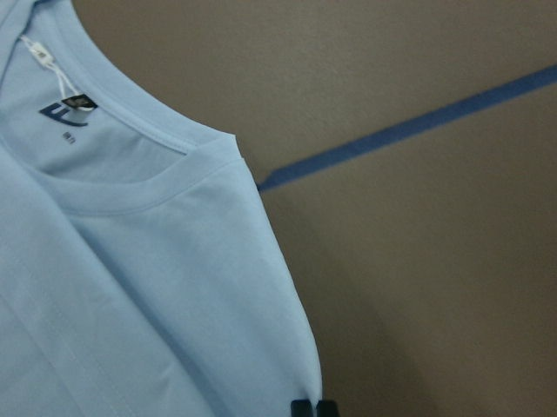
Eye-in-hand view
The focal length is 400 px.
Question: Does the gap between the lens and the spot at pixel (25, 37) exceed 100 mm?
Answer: yes

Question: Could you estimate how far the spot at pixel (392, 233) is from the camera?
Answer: I'd say 203 mm.

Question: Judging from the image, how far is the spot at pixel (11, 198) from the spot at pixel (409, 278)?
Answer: The distance is about 212 mm.

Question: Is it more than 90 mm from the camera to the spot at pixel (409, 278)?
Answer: yes

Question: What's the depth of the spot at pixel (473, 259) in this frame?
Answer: Around 197 mm.

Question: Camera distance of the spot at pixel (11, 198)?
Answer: Approximately 216 mm.

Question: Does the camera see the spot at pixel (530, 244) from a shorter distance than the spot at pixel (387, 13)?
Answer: yes

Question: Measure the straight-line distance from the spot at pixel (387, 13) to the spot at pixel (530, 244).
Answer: I'd say 157 mm.

